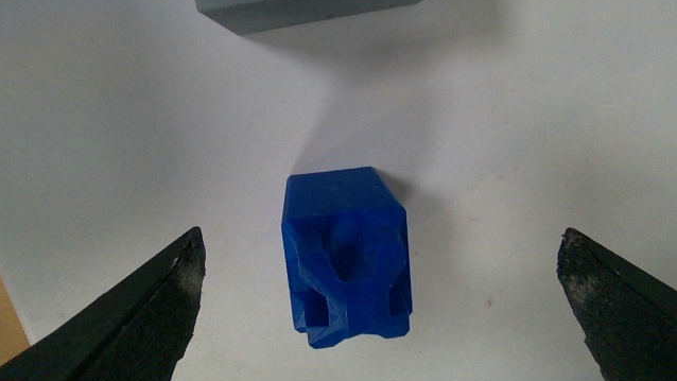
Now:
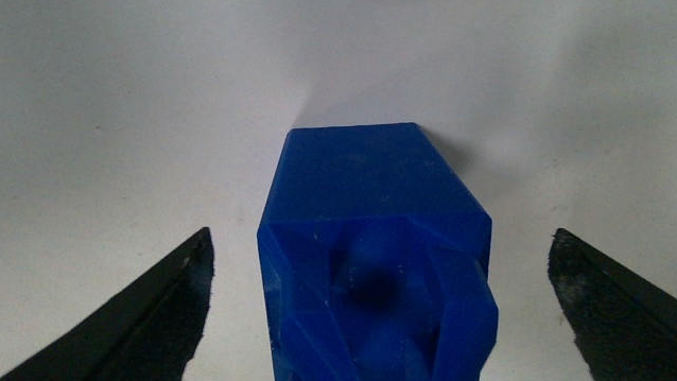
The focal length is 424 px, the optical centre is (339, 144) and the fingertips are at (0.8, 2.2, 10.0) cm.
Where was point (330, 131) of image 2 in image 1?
[315, 175]
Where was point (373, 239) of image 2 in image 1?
[344, 226]
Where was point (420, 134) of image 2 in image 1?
[374, 172]
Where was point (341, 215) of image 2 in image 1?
[325, 212]
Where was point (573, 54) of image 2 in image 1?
[468, 117]
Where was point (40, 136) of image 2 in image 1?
[120, 189]
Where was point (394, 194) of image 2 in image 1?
[354, 201]
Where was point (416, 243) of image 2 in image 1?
[365, 226]
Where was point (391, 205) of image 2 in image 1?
[352, 206]
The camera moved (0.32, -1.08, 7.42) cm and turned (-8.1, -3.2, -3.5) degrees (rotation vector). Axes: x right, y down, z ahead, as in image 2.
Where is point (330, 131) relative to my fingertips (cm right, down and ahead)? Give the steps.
In image 1: (315, 175)
Lens distortion: small
With the camera's turn undone = (315, 175) rotated by (8.1, 3.2, 3.5) degrees = (339, 114)
Disparity in y = 114 - 131 = -17 px
Pixels from centre = 114 - 144 = -30 px
Depth = (focal length * move down - pixels from centre * move ahead) / disparity = (424 * (-1.08) - (-30) * 7.42) / (-17) = (-457.92 - (-222.6)) / (-17) = -235.32 / (-17) = 13.8 cm
Right of the camera = (x - centre x) * depth / focal length = (330 - 339) * 13.8 / 424 = -0.3 cm
Down from the camera = (y - centre y) * depth / focal length = (131 - 144) * 13.8 / 424 = -0.4 cm
Offset = (right, down, depth) - fingertips = (-0.3, -0.4, 13.8) - (0.8, 2.2, 10.0) = (-1.1, -2.6, 3.8) cm
If I closed now, would that point be between the fingertips? no
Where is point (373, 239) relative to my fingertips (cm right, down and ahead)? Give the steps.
In image 1: (344, 226)
Lens distortion: small
With the camera's turn undone = (344, 226) rotated by (8.1, 3.2, 3.5) degrees = (364, 166)
Disparity in y = 166 - 239 = -73 px
Pixels from centre = 166 - 144 = 22 px
Depth = (focal length * move down - pixels from centre * move ahead) / disparity = (424 * (-1.08) - 22 * 7.42) / (-73) = (-457.92 - 163.24) / (-73) = -621.16 / (-73) = 8.5 cm
Right of the camera = (x - centre x) * depth / focal length = (373 - 339) * 8.5 / 424 = 0.7 cm
Down from the camera = (y - centre y) * depth / focal length = (239 - 144) * 8.5 / 424 = 1.9 cm
Offset = (right, down, depth) - fingertips = (0.7, 1.9, 8.5) - (0.8, 2.2, 10.0) = (-0.1, -0.3, -1.5) cm
If I closed now, would that point be between the fingertips? maybe
